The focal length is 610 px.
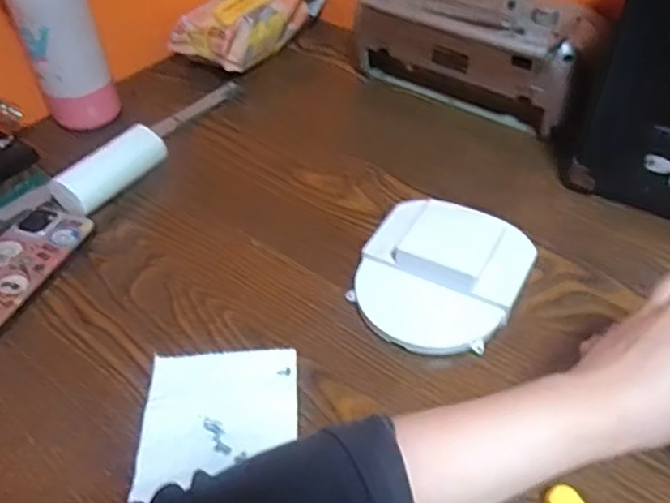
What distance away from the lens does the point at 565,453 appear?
28.3cm

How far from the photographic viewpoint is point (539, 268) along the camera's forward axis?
507 millimetres

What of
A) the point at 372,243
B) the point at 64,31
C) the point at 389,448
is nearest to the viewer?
the point at 389,448

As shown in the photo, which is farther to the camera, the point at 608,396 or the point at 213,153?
the point at 213,153

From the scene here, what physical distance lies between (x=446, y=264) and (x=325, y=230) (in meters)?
0.122

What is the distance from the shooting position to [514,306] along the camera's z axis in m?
0.472

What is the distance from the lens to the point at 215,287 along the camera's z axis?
499 mm

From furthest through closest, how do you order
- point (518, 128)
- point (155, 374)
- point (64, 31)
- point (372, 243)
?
point (518, 128)
point (64, 31)
point (372, 243)
point (155, 374)

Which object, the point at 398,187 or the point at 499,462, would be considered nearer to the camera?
the point at 499,462

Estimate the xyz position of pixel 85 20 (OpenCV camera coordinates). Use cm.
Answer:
(-23.4, -21.6, 58.5)

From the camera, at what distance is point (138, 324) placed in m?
0.473

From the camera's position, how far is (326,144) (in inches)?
25.08

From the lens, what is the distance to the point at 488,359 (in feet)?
1.452

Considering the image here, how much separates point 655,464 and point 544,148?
33.2 cm

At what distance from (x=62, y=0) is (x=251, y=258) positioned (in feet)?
0.925

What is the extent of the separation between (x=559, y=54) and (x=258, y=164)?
29.8cm

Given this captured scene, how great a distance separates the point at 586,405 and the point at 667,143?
0.985 ft

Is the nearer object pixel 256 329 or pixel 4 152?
pixel 256 329

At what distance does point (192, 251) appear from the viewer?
1.739 feet

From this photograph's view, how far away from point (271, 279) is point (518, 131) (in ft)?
1.025

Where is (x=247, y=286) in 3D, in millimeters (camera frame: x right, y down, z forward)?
(-71, 29, 500)

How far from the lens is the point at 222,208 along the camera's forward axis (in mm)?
565

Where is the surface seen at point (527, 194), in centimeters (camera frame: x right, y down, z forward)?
(18.3, -5.4, 58.2)
